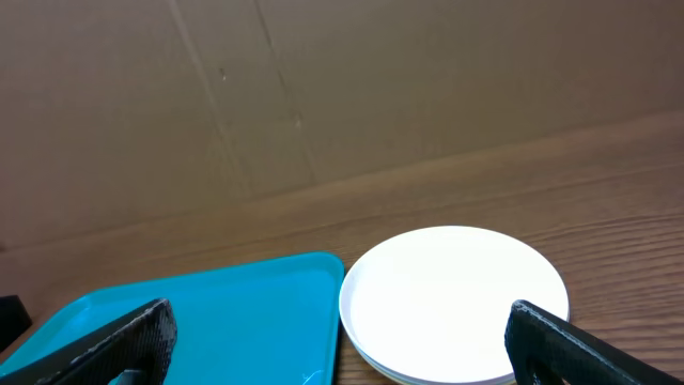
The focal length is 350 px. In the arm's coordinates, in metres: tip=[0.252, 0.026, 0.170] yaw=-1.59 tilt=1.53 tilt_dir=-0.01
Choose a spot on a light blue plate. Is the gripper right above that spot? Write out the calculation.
Light blue plate: pixel (254, 309)
Where the gripper would land: below the picture
Error right in the picture: about -0.153 m
Error up in the picture: about 0.219 m
Picture right, in the arm's axes = (cos(yaw), sin(yaw)) = (cos(-1.59), sin(-1.59)) = (-0.019, -1.000)
Picture up, in the arm's axes = (-sin(yaw), cos(yaw)) = (1.000, -0.019)
Move = error right * picture right + error up * picture up = -0.153 * (-0.019, -1.000) + 0.219 * (1.000, -0.019) = (0.222, 0.149) m
Goal = tip + move = (0.252, 0.026) + (0.222, 0.149) = (0.474, 0.175) m
Distance to move = sqrt(0.222^2 + 0.149^2) = 0.267 m
Lined up (within 0.02 m)? 0.267 >= 0.02, so no
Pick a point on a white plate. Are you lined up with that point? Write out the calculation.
White plate: pixel (433, 287)
Where the gripper would land: below the picture
Error right in the picture: about 0.043 m
Error up in the picture: about 0.191 m
Picture right, in the arm's axes = (cos(yaw), sin(yaw)) = (cos(-1.59), sin(-1.59)) = (-0.019, -1.000)
Picture up, in the arm's axes = (-sin(yaw), cos(yaw)) = (1.000, -0.019)
Move = error right * picture right + error up * picture up = 0.043 * (-0.019, -1.000) + 0.191 * (1.000, -0.019) = (0.190, -0.047) m
Goal = tip + move = (0.252, 0.026) + (0.190, -0.047) = (0.442, -0.021) m
Distance to move = sqrt(0.190^2 + (-0.047)^2) = 0.196 m
Lined up (within 0.02 m)? 0.196 >= 0.02, so no
